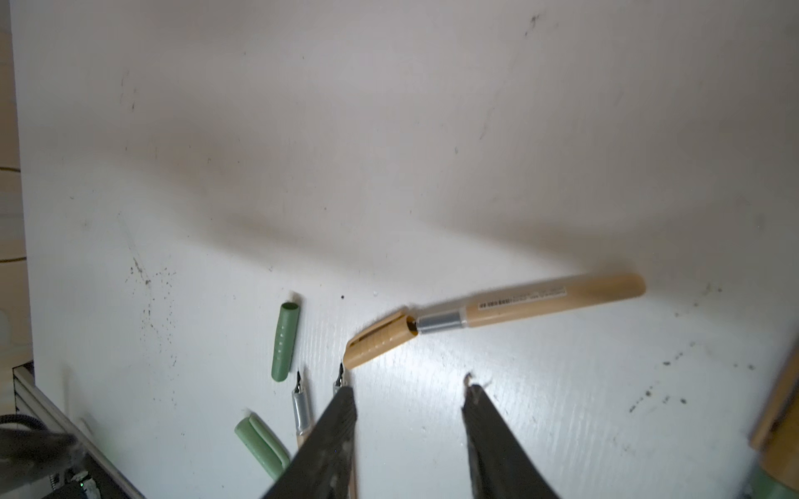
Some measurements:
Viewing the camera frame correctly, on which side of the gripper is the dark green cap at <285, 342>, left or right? Left.
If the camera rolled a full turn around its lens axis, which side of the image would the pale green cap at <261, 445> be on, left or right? Left.
